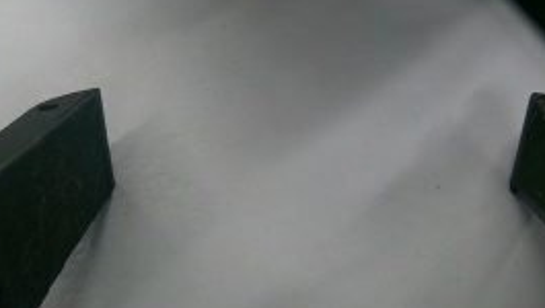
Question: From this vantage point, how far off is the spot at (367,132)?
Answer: 4.1 inches or so.

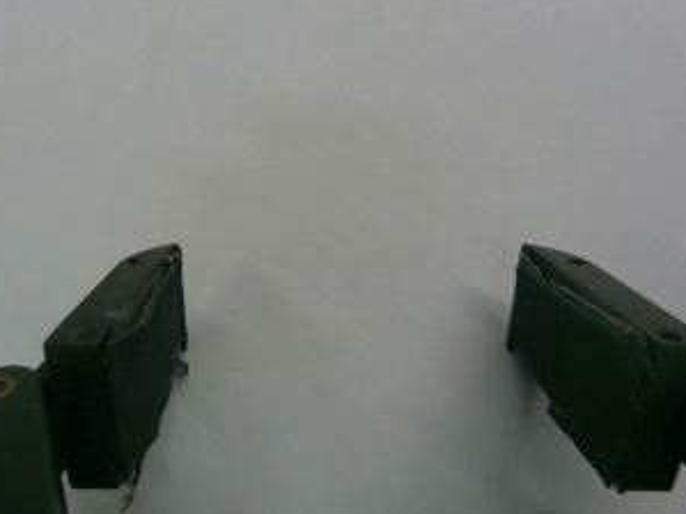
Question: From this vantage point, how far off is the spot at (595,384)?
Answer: 2.9 inches or so.

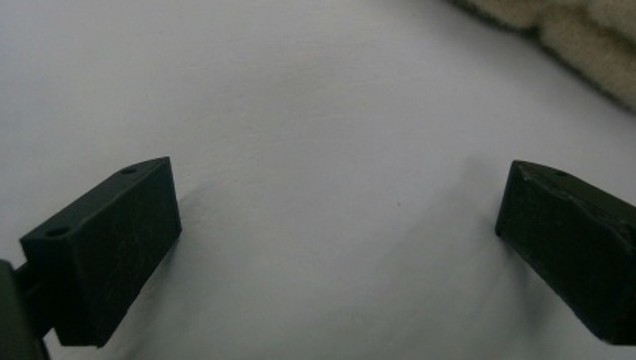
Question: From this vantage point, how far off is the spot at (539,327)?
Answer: 3.5 inches or so.

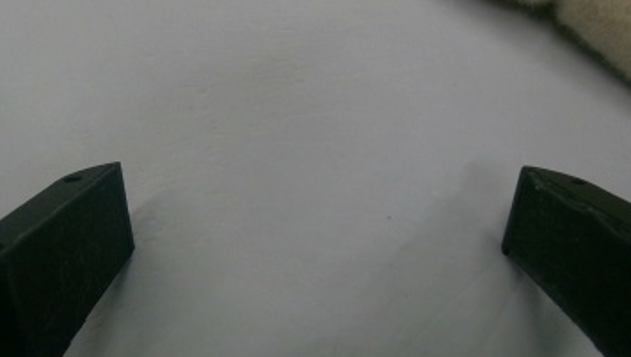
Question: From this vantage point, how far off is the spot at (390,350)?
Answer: 3.5 inches or so.

